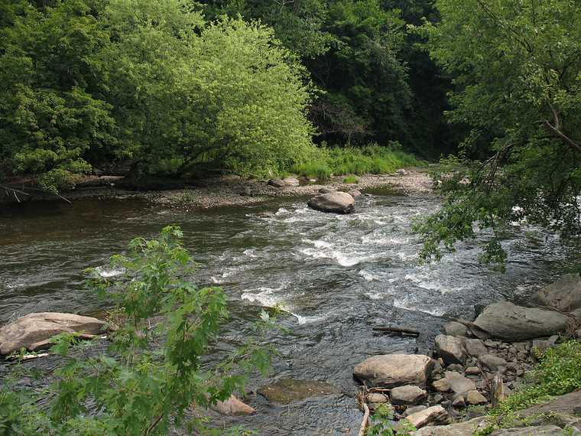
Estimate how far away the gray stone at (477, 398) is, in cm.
653.9
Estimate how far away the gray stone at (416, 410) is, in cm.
643.0
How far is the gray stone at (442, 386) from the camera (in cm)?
702.7
